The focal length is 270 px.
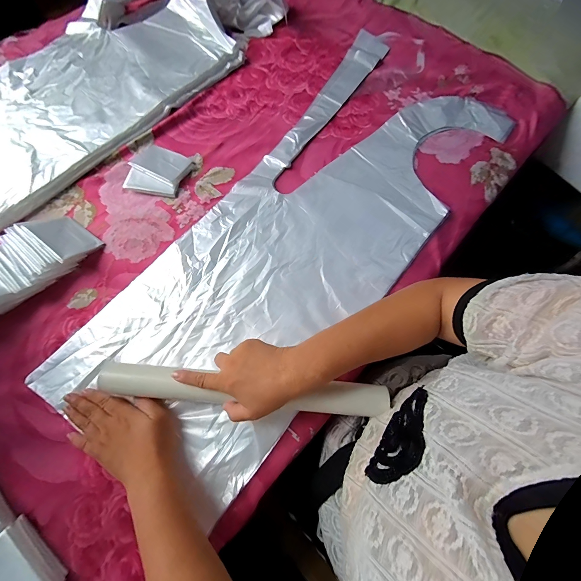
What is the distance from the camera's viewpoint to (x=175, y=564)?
0.255 metres

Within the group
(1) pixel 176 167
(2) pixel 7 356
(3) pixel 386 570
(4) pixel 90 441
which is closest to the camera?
(3) pixel 386 570

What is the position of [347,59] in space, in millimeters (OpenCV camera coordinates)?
(119, -479, 569)

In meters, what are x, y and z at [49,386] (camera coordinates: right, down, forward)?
(-0.325, 0.129, 0.370)

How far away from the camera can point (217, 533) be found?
332mm

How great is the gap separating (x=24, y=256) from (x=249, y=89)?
48.7cm

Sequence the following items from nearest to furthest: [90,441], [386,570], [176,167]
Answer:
[386,570]
[90,441]
[176,167]

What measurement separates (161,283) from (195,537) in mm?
312

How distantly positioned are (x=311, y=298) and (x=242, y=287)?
10.7 cm

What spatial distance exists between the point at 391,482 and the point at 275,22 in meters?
0.818

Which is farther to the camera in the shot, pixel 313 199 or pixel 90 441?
pixel 313 199

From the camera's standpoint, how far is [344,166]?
489 millimetres

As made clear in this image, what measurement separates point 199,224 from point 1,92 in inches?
18.46

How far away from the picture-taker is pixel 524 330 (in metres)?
0.224

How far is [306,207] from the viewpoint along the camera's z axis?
0.463 m

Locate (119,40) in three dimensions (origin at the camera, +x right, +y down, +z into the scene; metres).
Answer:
(-0.347, -0.506, 0.555)

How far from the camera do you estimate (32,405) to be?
1.185ft

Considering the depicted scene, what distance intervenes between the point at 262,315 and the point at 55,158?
44.6 cm

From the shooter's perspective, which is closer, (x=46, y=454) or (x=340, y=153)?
(x=46, y=454)

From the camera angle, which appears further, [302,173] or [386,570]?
[302,173]

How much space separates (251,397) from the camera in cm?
29.9

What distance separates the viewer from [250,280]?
42.1cm

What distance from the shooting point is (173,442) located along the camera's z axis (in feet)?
1.101
